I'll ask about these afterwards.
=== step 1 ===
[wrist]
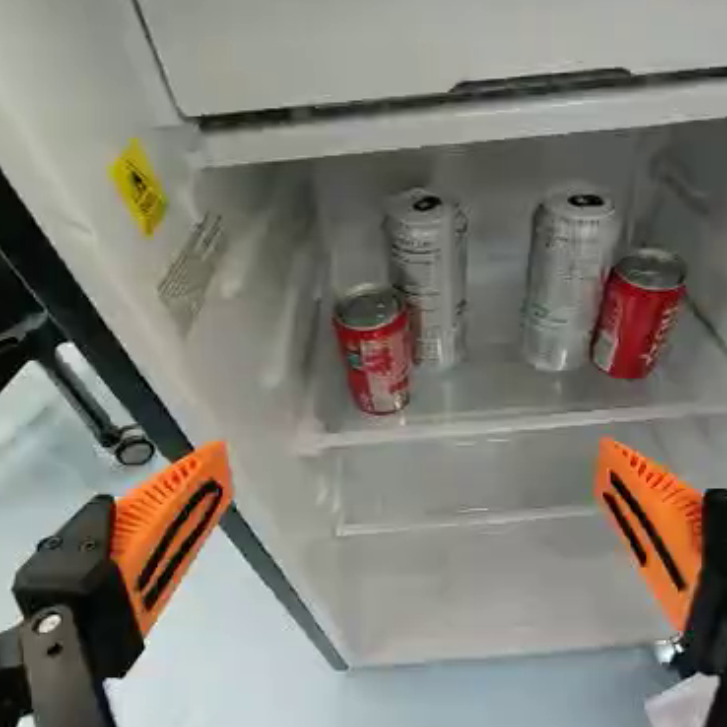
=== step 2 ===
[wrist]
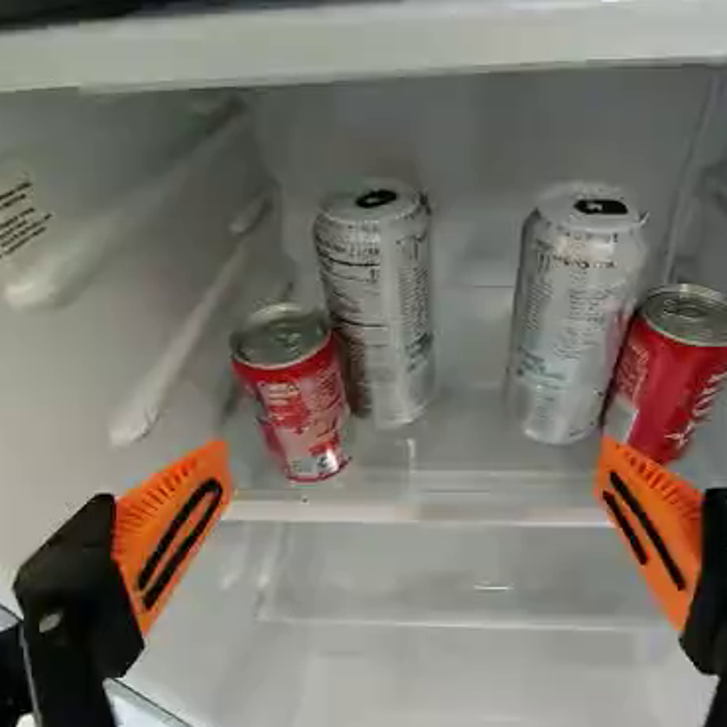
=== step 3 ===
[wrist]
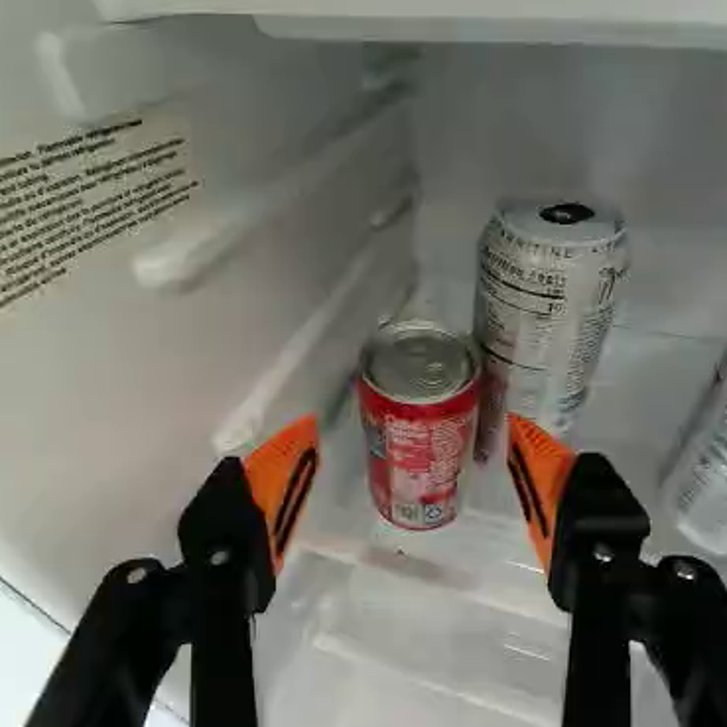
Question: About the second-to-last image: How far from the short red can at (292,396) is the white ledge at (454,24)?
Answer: It comes to 18.6cm.

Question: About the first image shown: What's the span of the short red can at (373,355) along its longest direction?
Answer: 10.9cm.

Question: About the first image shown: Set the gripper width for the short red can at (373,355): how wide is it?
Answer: It's about 5.6cm across.

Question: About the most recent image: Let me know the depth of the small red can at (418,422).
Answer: Around 20.2cm.

